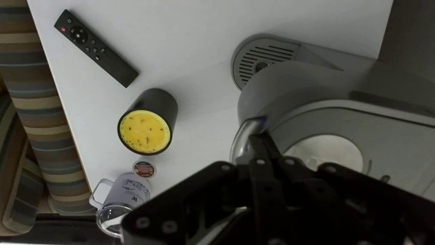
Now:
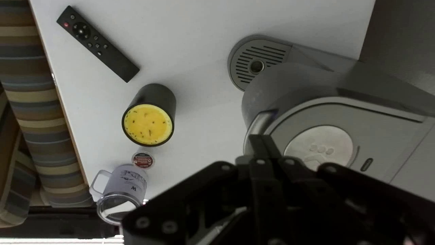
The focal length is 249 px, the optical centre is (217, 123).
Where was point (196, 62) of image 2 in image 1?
[198, 65]
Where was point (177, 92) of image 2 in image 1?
[178, 97]
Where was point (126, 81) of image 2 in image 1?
[125, 86]
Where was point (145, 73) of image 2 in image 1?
[144, 77]
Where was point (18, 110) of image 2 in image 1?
[24, 117]
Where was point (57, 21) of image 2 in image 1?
[54, 25]
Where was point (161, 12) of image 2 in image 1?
[159, 14]
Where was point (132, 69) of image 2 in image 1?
[131, 74]
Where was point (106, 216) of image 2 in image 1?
[107, 228]
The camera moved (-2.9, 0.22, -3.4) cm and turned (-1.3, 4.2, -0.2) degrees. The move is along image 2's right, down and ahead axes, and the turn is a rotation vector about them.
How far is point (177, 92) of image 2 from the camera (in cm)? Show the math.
Match in image 1: (178, 97)
Lens distortion: small
Without the rotation = (178, 97) rotated by (1.3, -4.2, 0.2) degrees = (159, 91)
Disparity in x = 159 - 177 = -18 px
Pixels from centre = 159 - 217 = -58 px
Depth = (focal length × move right - pixels from centre × move ahead) / disparity = (249 × (-2.9) - (-58) × (-3.4)) / (-18) = (-722.1 - 197.2) / (-18) = -919.3 / (-18) = 51.1 cm
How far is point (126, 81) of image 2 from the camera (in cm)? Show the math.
Match in image 1: (125, 86)
Lens distortion: small
Without the rotation = (125, 86) rotated by (1.3, -4.2, 0.2) degrees = (103, 79)
Disparity in x = 103 - 126 = -23 px
Pixels from centre = 103 - 217 = -114 px
Depth = (focal length × move right - pixels from centre × move ahead) / disparity = (249 × (-2.9) - (-114) × (-3.4)) / (-23) = (-722.1 - 387.6) / (-23) = -1109.7 / (-23) = 48.2 cm
